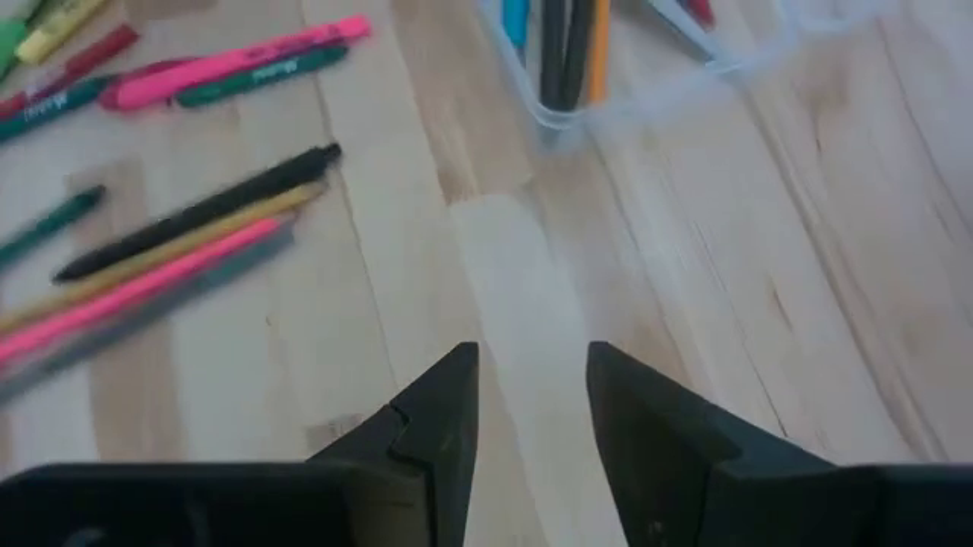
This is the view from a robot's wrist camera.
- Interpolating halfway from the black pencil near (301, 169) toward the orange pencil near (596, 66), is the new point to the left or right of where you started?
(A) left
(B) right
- B
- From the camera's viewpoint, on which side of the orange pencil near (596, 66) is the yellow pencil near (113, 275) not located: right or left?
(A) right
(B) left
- A
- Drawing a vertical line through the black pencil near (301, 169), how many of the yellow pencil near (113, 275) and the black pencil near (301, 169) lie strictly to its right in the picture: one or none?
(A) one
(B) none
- B
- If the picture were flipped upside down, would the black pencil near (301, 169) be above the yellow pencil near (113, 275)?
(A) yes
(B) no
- B
